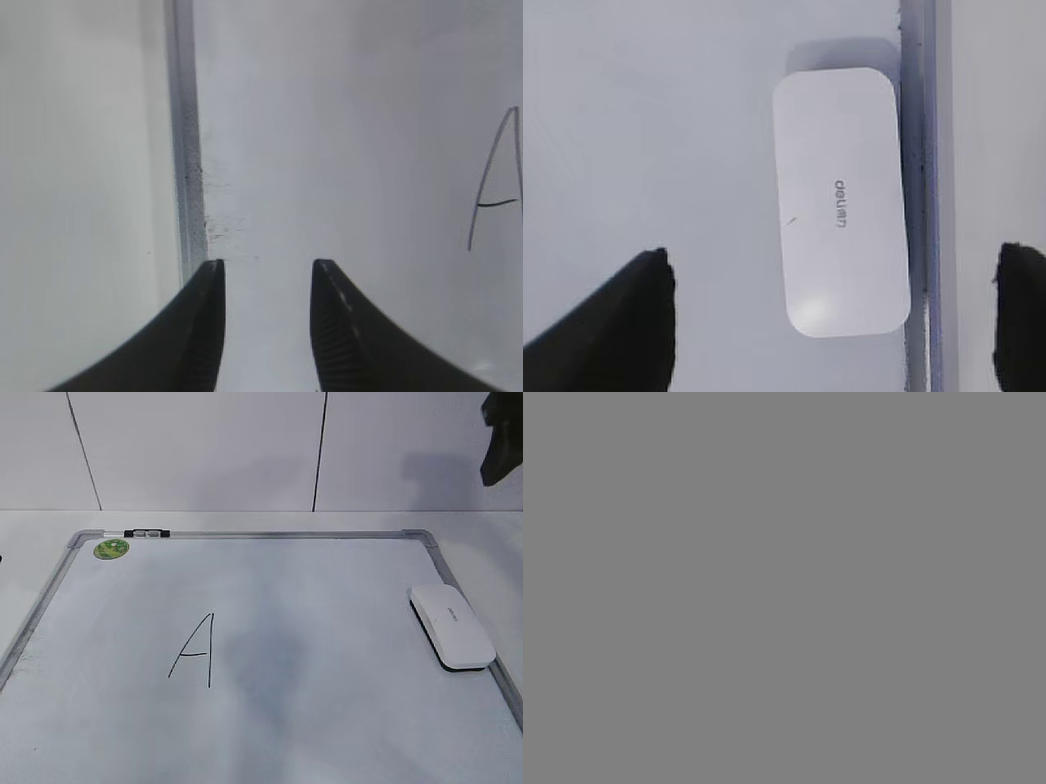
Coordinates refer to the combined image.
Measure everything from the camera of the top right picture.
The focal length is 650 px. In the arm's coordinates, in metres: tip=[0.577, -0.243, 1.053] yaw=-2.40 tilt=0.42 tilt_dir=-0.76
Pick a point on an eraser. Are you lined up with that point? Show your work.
Eraser: pixel (841, 203)
Where the gripper would land: (837, 200)
Error right in the image: about 0.001 m
Error up in the image: about -0.001 m
Image right, in the arm's axes = (cos(yaw), sin(yaw)) = (cos(-2.40), sin(-2.40)) = (-0.737, -0.675)
Image up, in the arm's axes = (-sin(yaw), cos(yaw)) = (0.675, -0.737)
Move = error right * image right + error up * image up = 0.001 * (-0.737, -0.675) + (-0.001) * (0.675, -0.737) = (-0.001, 0.000) m
Target = tip + move = (0.577, -0.243) + (-0.001, 0.000) = (0.576, -0.243) m
Length of the move = sqrt((-0.001)^2 + 0.000^2) = 0.001 m
Lined up (within 0.02 m)? 0.001 < 0.02, so yes
